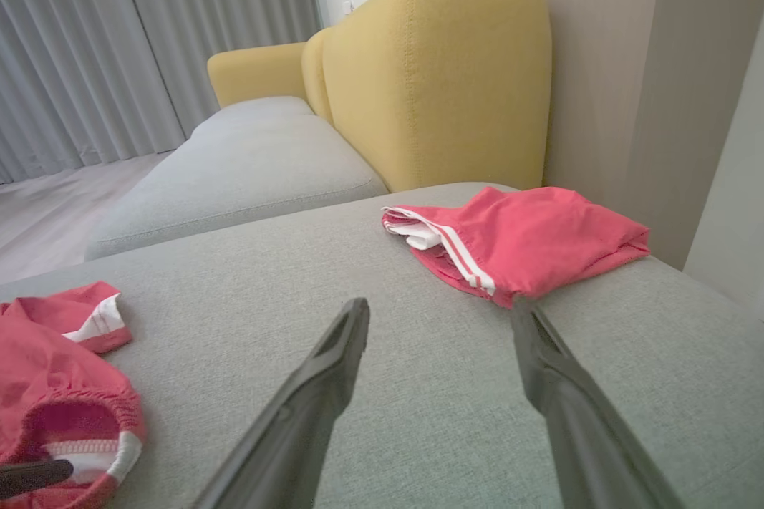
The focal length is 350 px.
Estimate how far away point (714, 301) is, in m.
0.286
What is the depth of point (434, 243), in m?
0.310
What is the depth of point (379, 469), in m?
0.185
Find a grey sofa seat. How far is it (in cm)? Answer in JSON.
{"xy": [235, 291], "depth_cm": 30.4}
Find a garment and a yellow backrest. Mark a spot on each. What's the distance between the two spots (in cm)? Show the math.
Garment: at (525, 241), depth ~ 29.8 cm
Yellow backrest: at (429, 69), depth ~ 57.8 cm
Gap across the image ~ 32.6 cm
Depth gap = 57.8 - 29.8 = 28.0 cm
Straight-line distance = sqrt(gap across the image**2 + depth gap**2) = sqrt(32.6**2 + 28.0**2) = 43.0 cm
